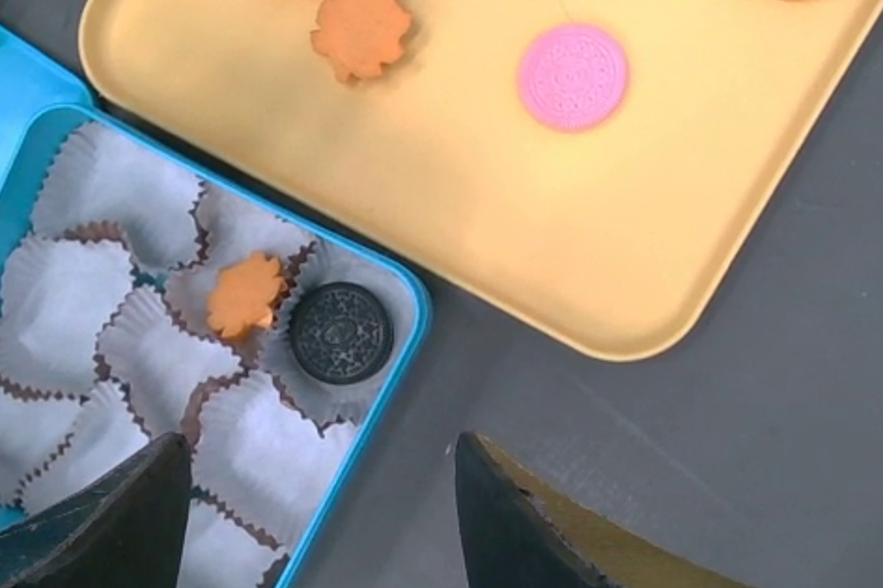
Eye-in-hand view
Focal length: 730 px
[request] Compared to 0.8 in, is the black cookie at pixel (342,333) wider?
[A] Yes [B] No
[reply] [A]
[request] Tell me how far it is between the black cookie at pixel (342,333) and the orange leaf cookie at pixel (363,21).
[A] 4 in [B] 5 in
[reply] [B]
